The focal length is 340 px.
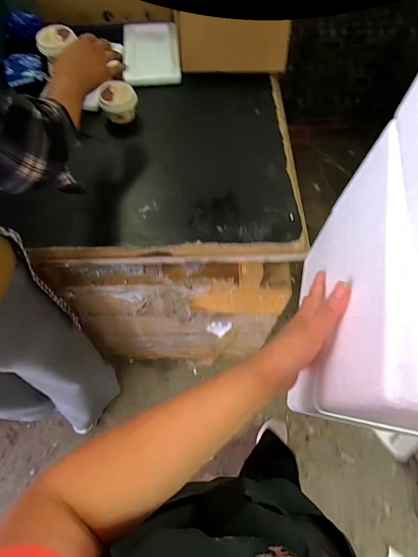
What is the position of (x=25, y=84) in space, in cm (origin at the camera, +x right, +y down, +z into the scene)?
(-45.4, -48.2, 85.5)

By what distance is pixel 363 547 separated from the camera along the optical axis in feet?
3.721

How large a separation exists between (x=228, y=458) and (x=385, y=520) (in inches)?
21.81

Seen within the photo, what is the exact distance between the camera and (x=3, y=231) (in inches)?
22.31

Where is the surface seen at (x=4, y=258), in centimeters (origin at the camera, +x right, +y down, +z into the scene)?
(-34.0, -3.4, 57.4)

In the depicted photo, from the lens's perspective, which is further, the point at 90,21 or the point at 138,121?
the point at 90,21

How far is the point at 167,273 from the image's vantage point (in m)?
0.789

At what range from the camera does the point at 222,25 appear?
85.3 centimetres

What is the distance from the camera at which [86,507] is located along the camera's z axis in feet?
0.898

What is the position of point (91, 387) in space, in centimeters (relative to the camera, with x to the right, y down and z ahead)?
(-42.7, 39.6, 125.0)

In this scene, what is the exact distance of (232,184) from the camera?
29.82 inches

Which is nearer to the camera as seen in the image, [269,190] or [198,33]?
[269,190]

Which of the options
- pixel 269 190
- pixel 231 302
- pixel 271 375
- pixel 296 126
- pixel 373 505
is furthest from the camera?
pixel 296 126

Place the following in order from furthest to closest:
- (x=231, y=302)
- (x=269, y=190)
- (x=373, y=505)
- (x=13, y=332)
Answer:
1. (x=373, y=505)
2. (x=231, y=302)
3. (x=269, y=190)
4. (x=13, y=332)

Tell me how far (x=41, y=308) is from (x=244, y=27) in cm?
81.8

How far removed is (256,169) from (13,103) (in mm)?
494

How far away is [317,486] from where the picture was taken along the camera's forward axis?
1.217m

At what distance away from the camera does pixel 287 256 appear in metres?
0.705

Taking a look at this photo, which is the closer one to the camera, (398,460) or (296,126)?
(398,460)

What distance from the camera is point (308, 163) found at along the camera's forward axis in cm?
181.7

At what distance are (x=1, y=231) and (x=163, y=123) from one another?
49.7 cm

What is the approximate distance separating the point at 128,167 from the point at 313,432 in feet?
3.664

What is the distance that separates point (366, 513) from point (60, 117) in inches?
56.89
